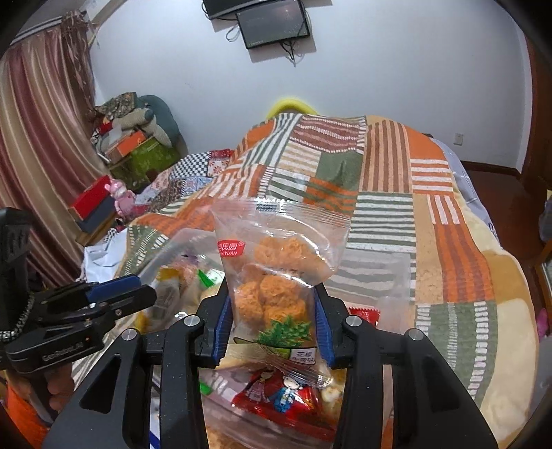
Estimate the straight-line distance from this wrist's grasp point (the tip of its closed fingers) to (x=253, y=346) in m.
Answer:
0.04

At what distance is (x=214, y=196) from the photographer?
1.481ft

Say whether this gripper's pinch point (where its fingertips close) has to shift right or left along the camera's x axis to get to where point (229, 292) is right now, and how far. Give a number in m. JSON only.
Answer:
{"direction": "left", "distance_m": 0.020}

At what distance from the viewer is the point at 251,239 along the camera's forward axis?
10.9 cm

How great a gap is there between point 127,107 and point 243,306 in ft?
6.37

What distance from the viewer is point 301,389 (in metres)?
0.12

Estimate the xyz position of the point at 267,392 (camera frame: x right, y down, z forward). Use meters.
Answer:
(-0.001, 0.122, 0.126)

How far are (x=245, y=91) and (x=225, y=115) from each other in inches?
9.58

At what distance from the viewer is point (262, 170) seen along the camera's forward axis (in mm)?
453

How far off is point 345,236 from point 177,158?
1745mm

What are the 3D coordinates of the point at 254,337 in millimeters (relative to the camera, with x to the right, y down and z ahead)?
(-7, 51, 91)

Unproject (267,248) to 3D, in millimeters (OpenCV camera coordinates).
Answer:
(-1, 9, 103)

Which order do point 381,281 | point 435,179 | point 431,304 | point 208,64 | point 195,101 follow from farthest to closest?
point 195,101
point 208,64
point 435,179
point 381,281
point 431,304

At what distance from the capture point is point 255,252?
0.337 ft

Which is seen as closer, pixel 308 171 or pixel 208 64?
pixel 308 171

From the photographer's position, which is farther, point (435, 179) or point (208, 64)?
point (208, 64)

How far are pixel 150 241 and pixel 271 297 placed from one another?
11.53 inches

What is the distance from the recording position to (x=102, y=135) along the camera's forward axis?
1.29 m

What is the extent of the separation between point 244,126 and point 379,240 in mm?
1388

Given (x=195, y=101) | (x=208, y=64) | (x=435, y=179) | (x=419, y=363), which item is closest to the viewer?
(x=419, y=363)

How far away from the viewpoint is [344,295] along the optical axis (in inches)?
8.50

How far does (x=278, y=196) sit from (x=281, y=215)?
32.0cm

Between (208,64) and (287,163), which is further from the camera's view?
(208,64)

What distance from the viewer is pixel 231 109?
1.32 meters

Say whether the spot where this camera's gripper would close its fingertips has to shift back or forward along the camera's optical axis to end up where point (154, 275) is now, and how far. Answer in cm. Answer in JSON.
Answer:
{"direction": "forward", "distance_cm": 8.7}

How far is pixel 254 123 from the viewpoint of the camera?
1374 millimetres

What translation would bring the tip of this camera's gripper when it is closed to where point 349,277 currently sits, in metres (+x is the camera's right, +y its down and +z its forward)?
(0.097, 0.022, 0.116)
